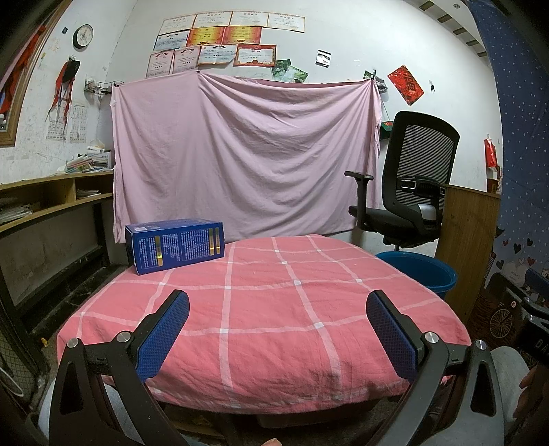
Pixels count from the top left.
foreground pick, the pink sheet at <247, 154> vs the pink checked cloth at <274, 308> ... the pink checked cloth
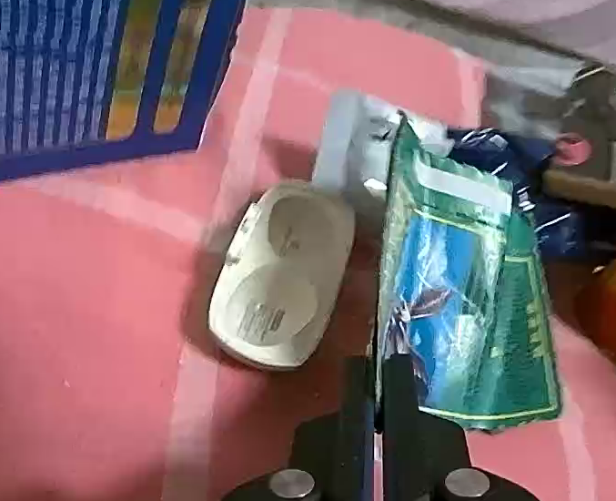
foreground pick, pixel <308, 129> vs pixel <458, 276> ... pixel <458, 276>
